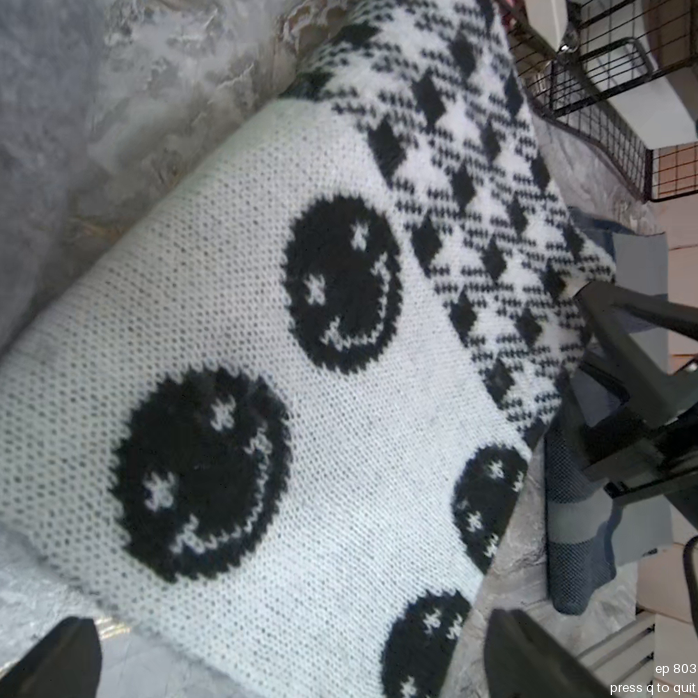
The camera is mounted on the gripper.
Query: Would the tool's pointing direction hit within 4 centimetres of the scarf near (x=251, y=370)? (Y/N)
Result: Y.
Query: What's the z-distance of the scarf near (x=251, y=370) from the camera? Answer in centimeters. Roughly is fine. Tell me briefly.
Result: Maybe 16 centimetres.
